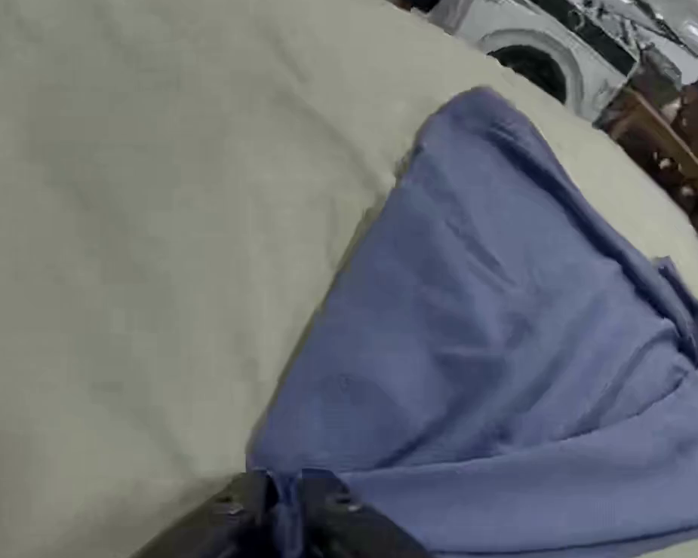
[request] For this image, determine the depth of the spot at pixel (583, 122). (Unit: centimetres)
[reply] 99.3 centimetres
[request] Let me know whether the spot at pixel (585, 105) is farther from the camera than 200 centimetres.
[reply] No
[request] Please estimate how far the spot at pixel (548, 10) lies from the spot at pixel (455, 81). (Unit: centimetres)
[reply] 99.0 centimetres
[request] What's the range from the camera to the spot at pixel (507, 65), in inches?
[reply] 49.3 inches
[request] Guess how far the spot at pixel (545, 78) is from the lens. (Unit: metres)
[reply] 1.260 metres
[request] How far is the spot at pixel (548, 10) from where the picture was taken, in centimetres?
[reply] 108.1 centimetres
